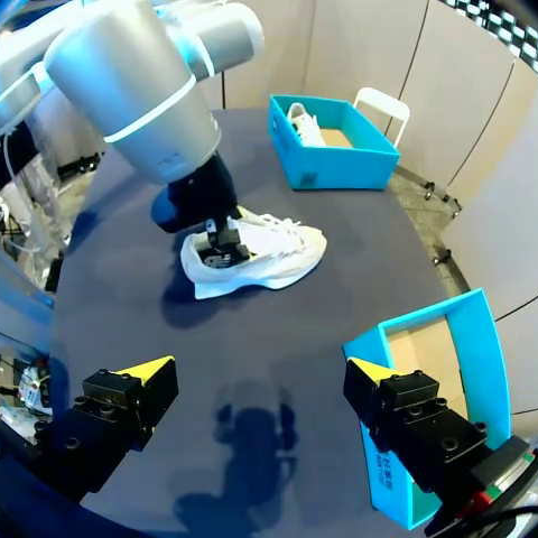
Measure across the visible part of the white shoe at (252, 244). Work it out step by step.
Actual span ≈ 13.2 cm
Opposite edges: (248, 212), (258, 284)
Span in the image = sqrt((258 - 248)^2 + (284 - 212)^2) = 73 px
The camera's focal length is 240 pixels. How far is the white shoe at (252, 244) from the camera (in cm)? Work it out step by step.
Depth = focal length * actual span / span in the image = 240 * 13.2 / 73 = 43.4 cm
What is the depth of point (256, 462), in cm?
31.3
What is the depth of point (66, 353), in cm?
36.5
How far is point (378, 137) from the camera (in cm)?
56.8
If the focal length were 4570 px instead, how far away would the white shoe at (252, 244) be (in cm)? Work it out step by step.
Depth = focal length * actual span / span in the image = 4570 * 13.2 / 73 = 826.4 cm
